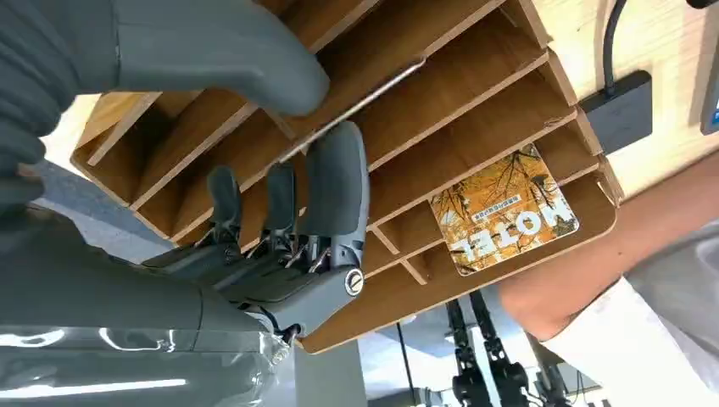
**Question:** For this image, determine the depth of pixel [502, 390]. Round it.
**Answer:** 1.81 metres

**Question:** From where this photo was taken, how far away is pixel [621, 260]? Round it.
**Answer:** 0.44 metres

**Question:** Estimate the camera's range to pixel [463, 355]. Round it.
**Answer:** 2.03 metres

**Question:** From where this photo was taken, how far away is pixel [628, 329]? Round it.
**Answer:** 0.45 metres

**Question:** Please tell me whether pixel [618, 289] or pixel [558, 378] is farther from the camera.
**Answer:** pixel [558, 378]

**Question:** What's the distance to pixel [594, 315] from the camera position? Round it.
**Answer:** 0.46 metres

